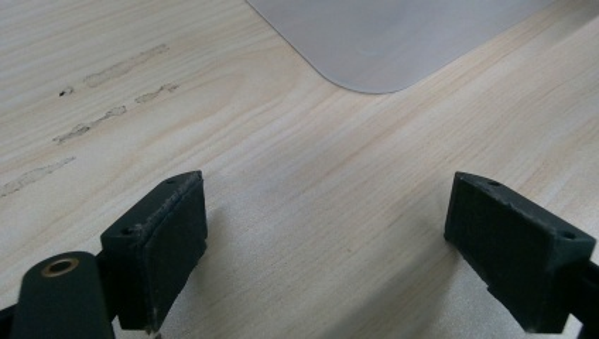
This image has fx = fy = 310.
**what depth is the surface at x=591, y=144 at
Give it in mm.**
121

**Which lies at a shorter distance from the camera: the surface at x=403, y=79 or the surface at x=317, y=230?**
surface at x=317, y=230

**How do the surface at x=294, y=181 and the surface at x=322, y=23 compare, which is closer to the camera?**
surface at x=294, y=181

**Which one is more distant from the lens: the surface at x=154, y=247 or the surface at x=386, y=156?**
surface at x=386, y=156

